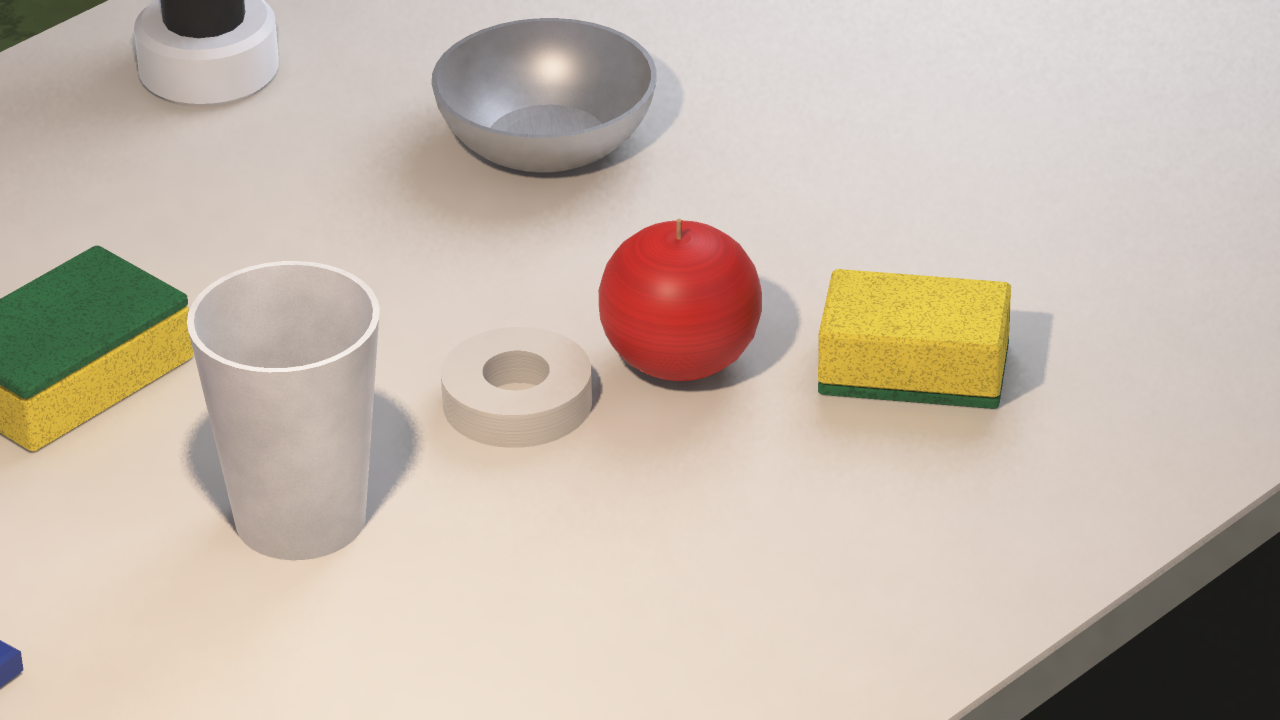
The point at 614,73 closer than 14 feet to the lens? Yes
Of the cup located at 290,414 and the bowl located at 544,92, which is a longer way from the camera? The bowl
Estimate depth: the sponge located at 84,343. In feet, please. 6.3 feet
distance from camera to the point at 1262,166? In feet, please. 6.9 feet
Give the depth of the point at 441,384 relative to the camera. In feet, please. 6.4 feet
